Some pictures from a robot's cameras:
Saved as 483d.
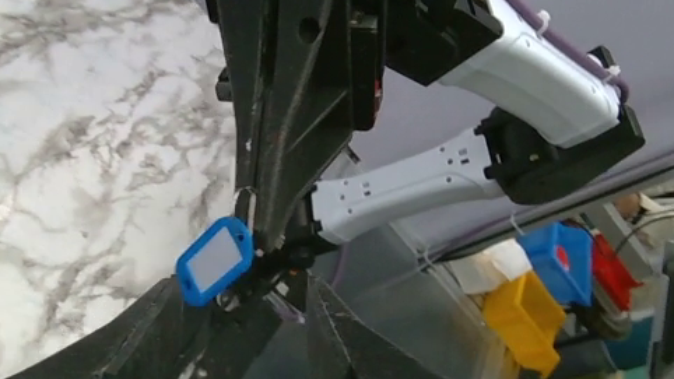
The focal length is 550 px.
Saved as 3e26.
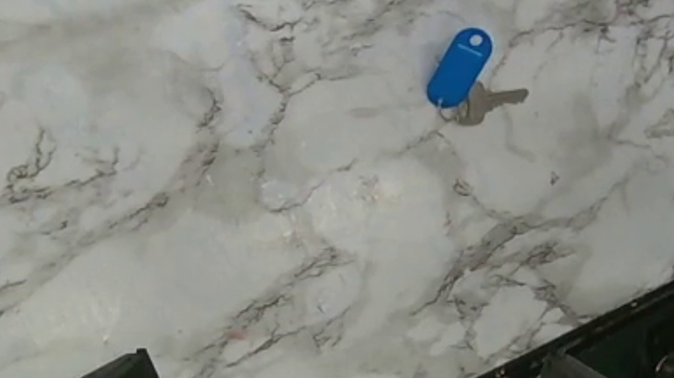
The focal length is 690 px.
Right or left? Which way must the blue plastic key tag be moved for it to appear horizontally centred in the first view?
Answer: right
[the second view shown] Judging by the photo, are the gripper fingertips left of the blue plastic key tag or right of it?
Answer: left
